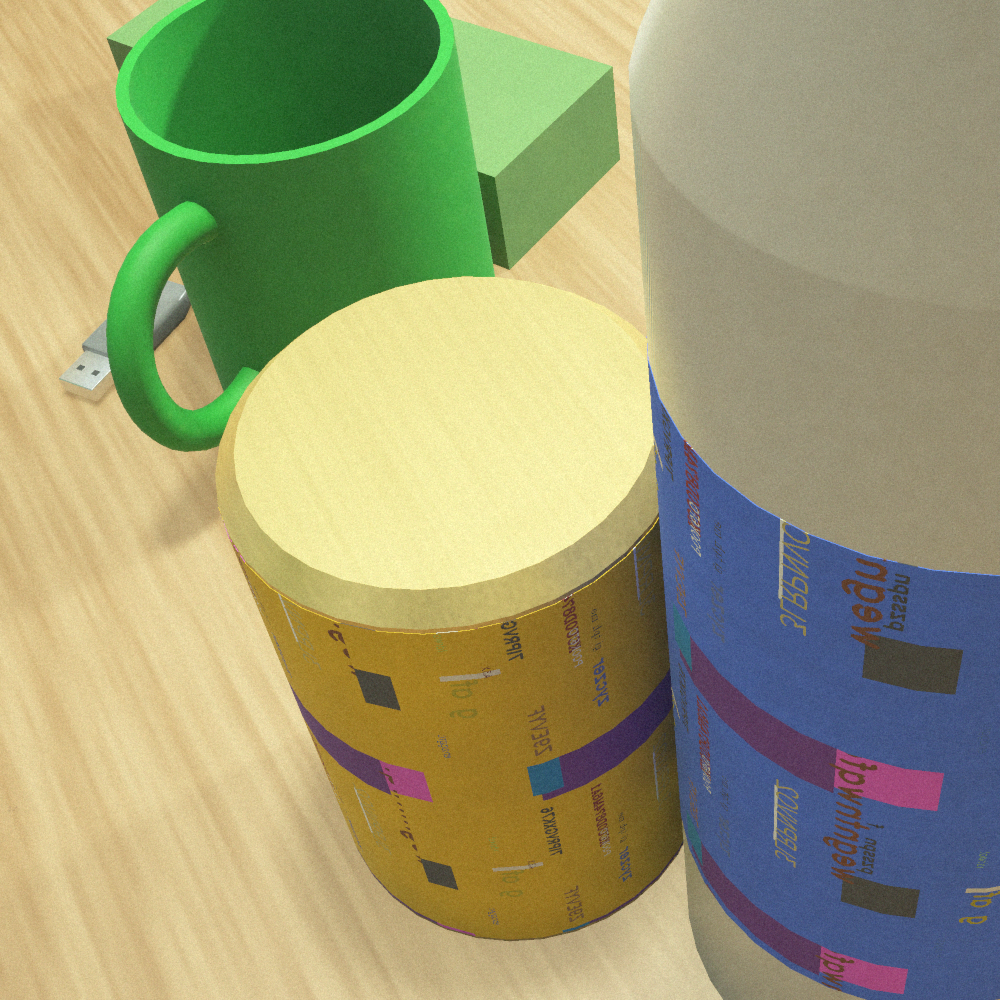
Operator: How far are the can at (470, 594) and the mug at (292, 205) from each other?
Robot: approximately 5.6 inches
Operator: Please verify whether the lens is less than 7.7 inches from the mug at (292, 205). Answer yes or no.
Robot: no
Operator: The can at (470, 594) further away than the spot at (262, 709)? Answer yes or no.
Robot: no
